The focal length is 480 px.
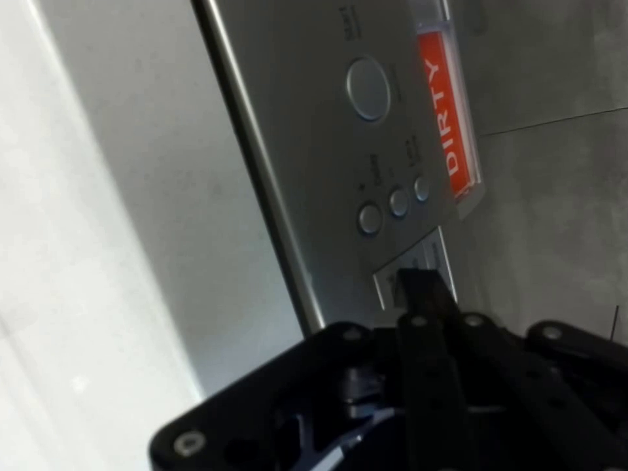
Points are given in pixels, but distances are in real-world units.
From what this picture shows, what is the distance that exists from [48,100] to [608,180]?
2.897 feet

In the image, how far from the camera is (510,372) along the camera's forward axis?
9.6cm

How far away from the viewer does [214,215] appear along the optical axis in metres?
0.125

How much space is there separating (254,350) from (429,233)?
0.295 feet

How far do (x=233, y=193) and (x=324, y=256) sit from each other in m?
0.037

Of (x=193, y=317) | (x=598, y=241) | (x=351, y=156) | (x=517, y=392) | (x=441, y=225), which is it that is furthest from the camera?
(x=598, y=241)

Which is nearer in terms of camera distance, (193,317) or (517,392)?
(517,392)

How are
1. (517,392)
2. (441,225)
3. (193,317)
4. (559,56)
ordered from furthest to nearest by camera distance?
(559,56)
(441,225)
(193,317)
(517,392)

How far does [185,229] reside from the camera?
0.388ft

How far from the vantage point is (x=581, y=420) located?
0.265 feet

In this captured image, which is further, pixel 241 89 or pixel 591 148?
pixel 591 148

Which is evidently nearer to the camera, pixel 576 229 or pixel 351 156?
pixel 351 156

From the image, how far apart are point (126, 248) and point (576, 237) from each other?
0.900 m

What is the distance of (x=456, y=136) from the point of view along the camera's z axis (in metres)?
0.232

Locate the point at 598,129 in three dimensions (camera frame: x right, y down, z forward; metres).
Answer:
(0.467, -0.173, 0.768)

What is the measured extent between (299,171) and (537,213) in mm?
829

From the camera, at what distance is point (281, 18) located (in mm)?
139

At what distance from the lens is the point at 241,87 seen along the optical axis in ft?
0.429

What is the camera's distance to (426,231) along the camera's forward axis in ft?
0.614

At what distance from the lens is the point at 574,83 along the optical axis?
76.0 centimetres

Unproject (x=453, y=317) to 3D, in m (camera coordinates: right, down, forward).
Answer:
(0.039, 0.023, 0.131)

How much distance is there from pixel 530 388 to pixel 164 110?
10.0cm

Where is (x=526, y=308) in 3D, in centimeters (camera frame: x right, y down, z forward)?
(42.6, 14.6, 94.0)
